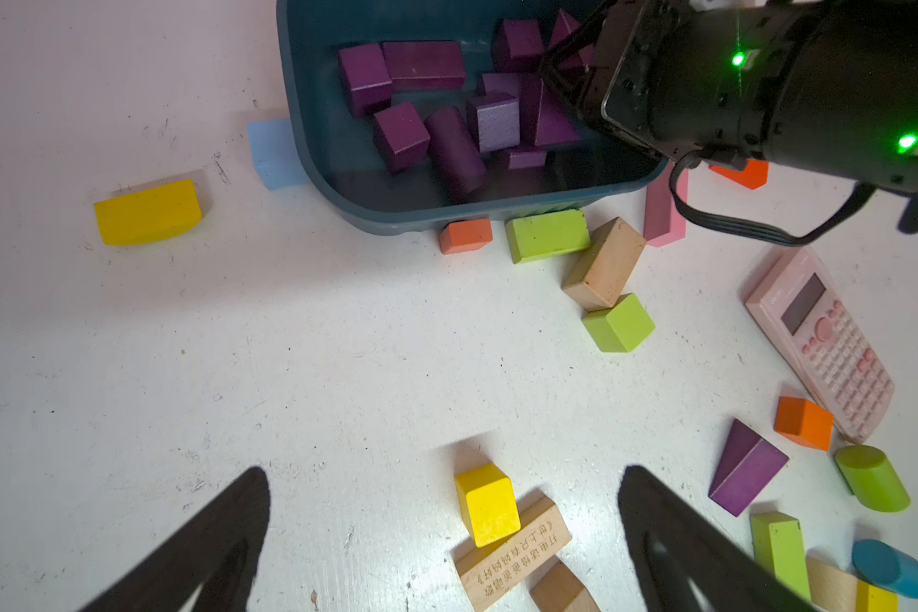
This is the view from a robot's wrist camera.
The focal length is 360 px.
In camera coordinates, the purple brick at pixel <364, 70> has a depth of 9 inches.
